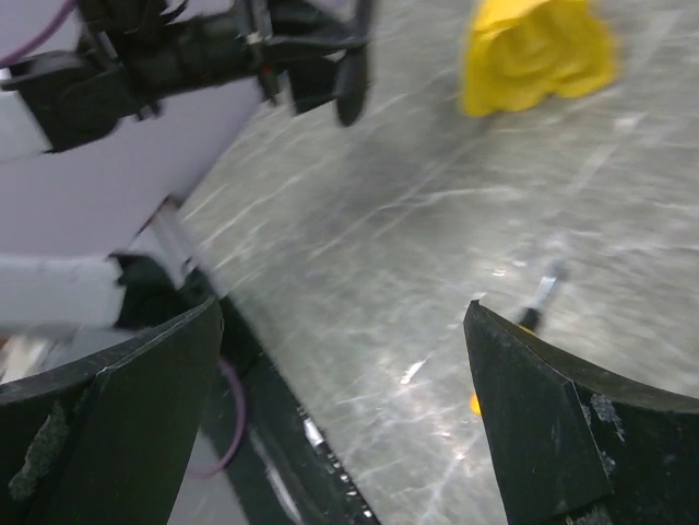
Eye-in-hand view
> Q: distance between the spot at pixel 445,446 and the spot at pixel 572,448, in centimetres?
~32.5 centimetres
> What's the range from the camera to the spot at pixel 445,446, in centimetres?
~37.1 centimetres
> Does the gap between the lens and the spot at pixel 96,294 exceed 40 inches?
No
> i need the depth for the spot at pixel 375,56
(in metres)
~0.608 metres
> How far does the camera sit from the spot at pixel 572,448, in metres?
~0.075 metres
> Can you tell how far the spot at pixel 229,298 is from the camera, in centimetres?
~58.2 centimetres
